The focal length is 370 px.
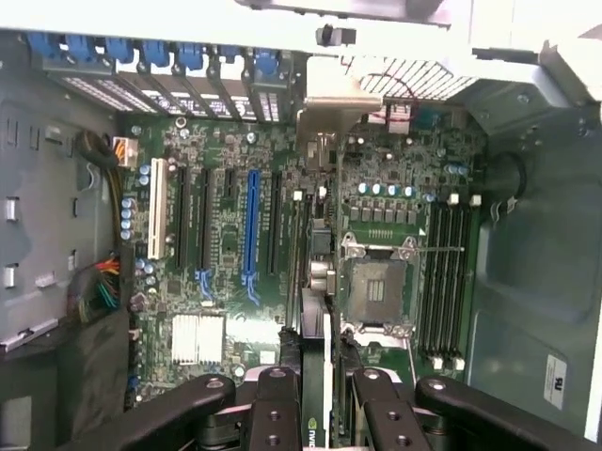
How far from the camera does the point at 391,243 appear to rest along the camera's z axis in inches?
13.20

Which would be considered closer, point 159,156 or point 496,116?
point 496,116

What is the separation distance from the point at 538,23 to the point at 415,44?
0.854ft

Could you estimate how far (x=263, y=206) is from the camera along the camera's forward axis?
1.077 ft

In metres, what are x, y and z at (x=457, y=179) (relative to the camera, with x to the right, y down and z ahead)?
(0.142, -0.045, 0.334)

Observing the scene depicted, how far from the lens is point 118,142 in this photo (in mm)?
300

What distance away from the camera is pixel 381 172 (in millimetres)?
331

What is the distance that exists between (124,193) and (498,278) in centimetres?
32.9

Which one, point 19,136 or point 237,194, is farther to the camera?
point 237,194

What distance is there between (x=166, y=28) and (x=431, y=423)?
0.191 metres

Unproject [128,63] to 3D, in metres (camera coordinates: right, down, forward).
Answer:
(-0.099, -0.096, 0.211)

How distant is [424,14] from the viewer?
33.6cm

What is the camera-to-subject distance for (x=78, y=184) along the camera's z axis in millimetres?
271

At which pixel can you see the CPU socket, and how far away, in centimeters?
(376, 291), 33.7 centimeters

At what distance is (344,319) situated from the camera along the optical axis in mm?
336

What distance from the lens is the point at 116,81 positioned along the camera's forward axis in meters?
0.230

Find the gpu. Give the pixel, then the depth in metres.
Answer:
(324, 348), 0.128 metres

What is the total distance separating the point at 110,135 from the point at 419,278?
299 millimetres

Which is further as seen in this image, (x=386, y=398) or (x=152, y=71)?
(x=152, y=71)
